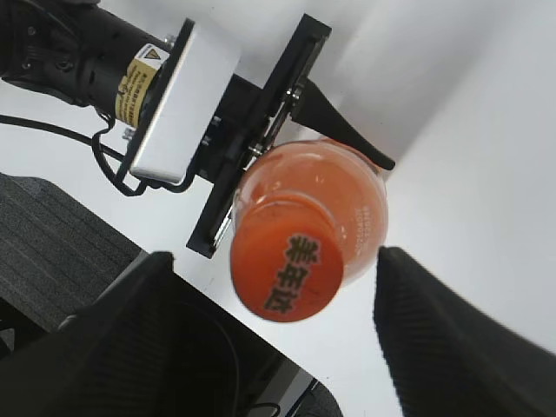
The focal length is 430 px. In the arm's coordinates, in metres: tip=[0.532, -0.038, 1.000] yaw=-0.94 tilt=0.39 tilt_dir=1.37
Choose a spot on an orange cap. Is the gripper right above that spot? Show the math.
Orange cap: at (287, 255)
Spot straight below the gripper: (275, 281)
Offset right in the picture ~ 0.005 m
Offset up in the picture ~ 0.011 m
Picture right, in the arm's axes = (cos(yaw), sin(yaw)) = (cos(-0.94), sin(-0.94)) = (0.590, -0.808)
Picture up, in the arm's axes = (-sin(yaw), cos(yaw)) = (0.808, 0.590)
Move = offset right * picture right + offset up * picture up = 0.005 * (0.590, -0.808) + 0.011 * (0.808, 0.590) = (0.012, 0.002) m
New position = tip + move = (0.532, -0.038) + (0.012, 0.002) = (0.544, -0.036) m
Length of the move = sqrt(0.012**2 + 0.002**2) = 0.012 m
Lined up (within 0.02 m)? 0.012 < 0.02, so yes
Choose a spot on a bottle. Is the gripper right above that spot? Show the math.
Bottle: at (311, 210)
Spot straight below the gripper: (275, 281)
Offset right in the picture ~ 0.010 m
Offset up in the picture ~ 0.022 m
Picture right, in the arm's axes = (cos(yaw), sin(yaw)) = (cos(-0.94), sin(-0.94)) = (0.590, -0.808)
Picture up, in the arm's axes = (-sin(yaw), cos(yaw)) = (0.808, 0.590)
Move = offset right * picture right + offset up * picture up = 0.010 * (0.590, -0.808) + 0.022 * (0.808, 0.590) = (0.024, 0.005) m
New position = tip + move = (0.532, -0.038) + (0.024, 0.005) = (0.556, -0.033) m
Length of the move = sqrt(0.024**2 + 0.005**2) = 0.025 m
Lined up (within 0.02 m)? 0.025 >= 0.02, so no
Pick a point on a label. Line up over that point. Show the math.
Label: at (151, 56)
Spot straight below the gripper: (275, 281)
Offset right in the picture ~ -0.101 m
Offset up in the picture ~ 0.084 m
Picture right, in the arm's axes = (cos(yaw), sin(yaw)) = (cos(-0.94), sin(-0.94)) = (0.590, -0.808)
Picture up, in the arm's axes = (-sin(yaw), cos(yaw)) = (0.808, 0.590)
Move = offset right * picture right + offset up * picture up = -0.101 * (0.590, -0.808) + 0.084 * (0.808, 0.590) = (0.008, 0.131) m
New position = tip + move = (0.532, -0.038) + (0.008, 0.131) = (0.540, 0.093) m
Length of the move = sqrt(0.008**2 + 0.131**2) = 0.131 m
Already lined up (within 0.02 m)? 0.131 >= 0.02, so no
